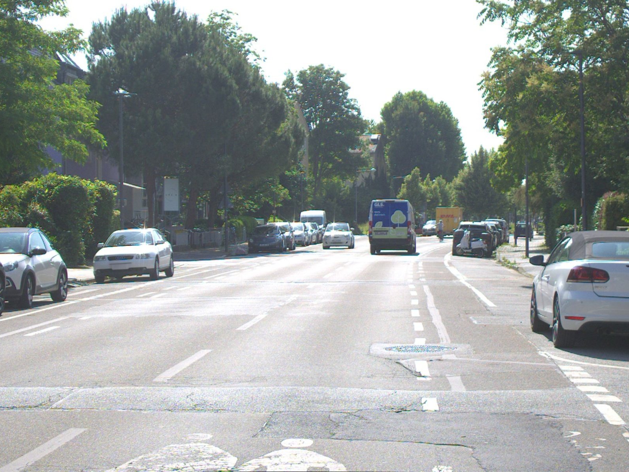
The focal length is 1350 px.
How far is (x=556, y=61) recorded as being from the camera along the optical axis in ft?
116

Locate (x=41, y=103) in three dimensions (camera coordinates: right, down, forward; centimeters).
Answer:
(-727, -349, 3571)

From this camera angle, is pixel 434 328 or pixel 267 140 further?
pixel 267 140

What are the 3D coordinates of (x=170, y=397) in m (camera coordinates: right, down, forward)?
(-1.20, 1.34, 11.23)

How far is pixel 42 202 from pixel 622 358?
3466 centimetres

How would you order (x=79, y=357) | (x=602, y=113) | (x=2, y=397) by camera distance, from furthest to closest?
(x=602, y=113), (x=79, y=357), (x=2, y=397)

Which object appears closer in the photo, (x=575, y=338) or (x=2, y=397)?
(x=2, y=397)

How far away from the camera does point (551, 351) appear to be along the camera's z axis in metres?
15.6

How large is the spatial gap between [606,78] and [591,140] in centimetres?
161

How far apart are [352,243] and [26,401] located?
67154 millimetres

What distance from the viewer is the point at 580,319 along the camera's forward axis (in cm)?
1553

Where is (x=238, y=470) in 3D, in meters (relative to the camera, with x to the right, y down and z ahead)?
(-0.45, 1.39, 8.06)

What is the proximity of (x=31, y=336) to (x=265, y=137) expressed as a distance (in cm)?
5454

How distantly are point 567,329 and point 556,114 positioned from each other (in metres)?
19.0

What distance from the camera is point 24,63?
34.9m

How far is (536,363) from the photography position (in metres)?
14.1

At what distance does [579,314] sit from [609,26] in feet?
76.6

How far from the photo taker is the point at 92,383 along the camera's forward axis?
12.4m

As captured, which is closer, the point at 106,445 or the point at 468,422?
the point at 106,445

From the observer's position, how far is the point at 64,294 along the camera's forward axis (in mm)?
26788

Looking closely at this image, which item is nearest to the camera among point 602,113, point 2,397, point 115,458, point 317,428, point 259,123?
point 115,458

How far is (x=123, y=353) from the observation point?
15385 mm

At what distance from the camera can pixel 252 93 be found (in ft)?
242
